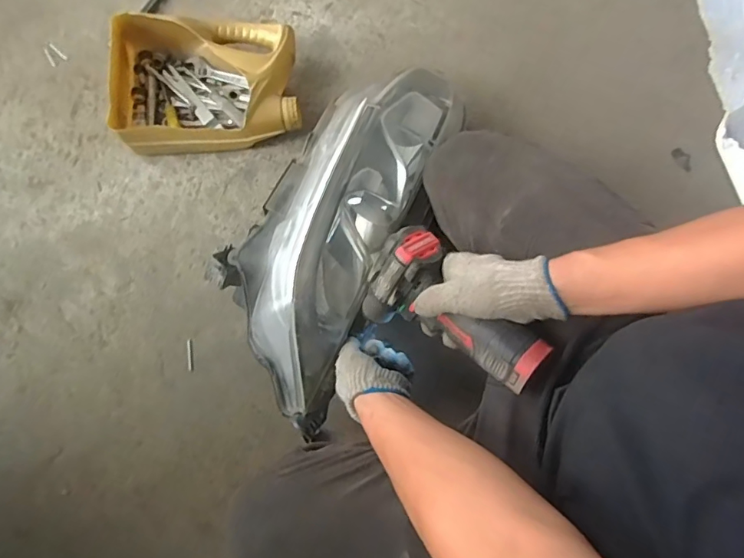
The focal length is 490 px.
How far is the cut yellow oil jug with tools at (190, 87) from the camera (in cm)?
80.7
